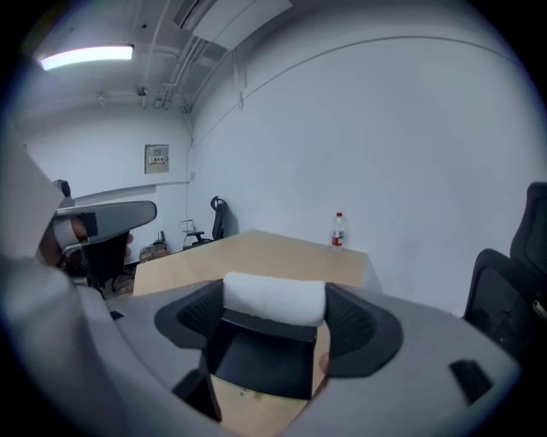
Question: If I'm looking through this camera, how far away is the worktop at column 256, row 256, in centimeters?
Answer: ~74.1 centimeters

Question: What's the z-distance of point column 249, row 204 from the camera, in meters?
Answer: ~1.268 meters

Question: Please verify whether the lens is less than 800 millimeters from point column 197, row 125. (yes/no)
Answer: No

